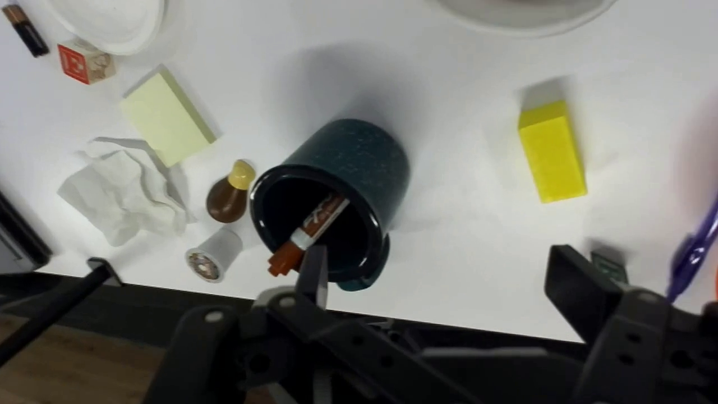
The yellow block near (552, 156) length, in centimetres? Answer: 6.4 centimetres
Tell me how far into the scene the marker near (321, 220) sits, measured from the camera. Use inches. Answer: 12.0 inches
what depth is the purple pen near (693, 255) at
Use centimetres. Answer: 29.3 centimetres
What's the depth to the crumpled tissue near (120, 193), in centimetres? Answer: 48.4 centimetres
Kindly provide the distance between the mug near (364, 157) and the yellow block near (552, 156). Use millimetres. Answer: 124 millimetres
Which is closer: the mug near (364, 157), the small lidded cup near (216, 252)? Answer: the mug
